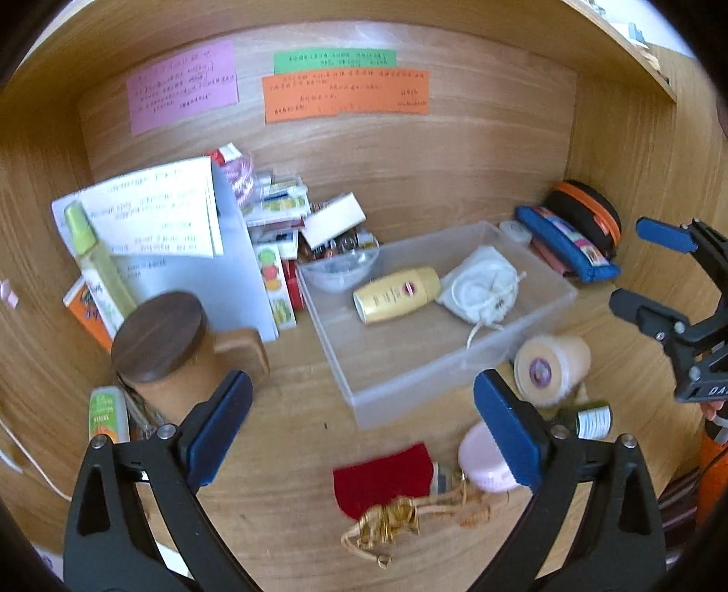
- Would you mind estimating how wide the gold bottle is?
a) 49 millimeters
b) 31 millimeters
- a) 49 millimeters
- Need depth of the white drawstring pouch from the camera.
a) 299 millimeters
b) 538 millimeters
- a) 299 millimeters
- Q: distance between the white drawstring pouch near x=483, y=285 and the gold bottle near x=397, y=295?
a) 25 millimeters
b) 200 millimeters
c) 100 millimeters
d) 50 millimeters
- c) 100 millimeters
